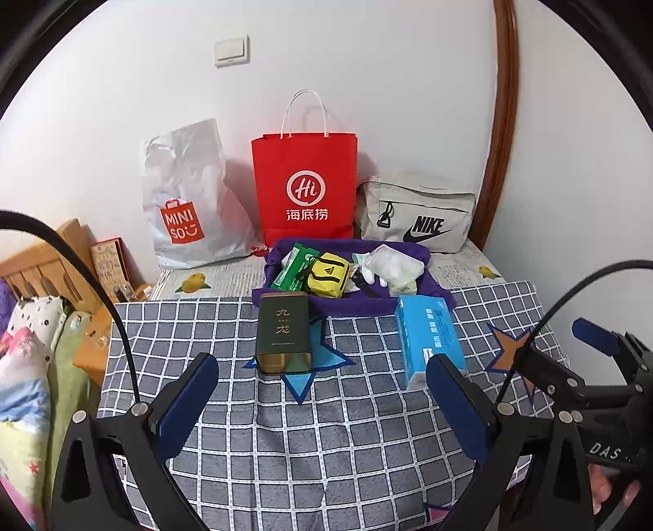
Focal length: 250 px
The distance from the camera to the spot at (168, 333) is 40.1 centimetres.
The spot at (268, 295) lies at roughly 40.7 centimetres from the camera.
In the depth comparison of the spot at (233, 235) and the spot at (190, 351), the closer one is the spot at (190, 351).
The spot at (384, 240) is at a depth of 60.5 centimetres.
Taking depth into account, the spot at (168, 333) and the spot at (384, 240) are 52.7 centimetres apart.
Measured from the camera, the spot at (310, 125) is 55.8 centimetres away.
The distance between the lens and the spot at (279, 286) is 46.7 centimetres.
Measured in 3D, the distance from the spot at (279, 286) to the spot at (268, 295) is 6.2 centimetres.
